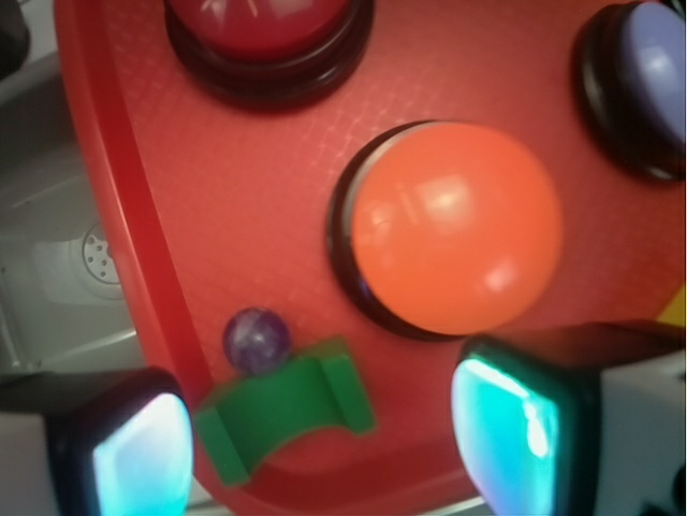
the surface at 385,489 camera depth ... 5.4 in.
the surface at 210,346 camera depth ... 5.8 in.
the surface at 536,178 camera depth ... 4.4 in.
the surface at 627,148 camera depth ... 5.3 in.
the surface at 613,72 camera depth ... 4.9 in.
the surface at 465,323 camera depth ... 4.5 in.
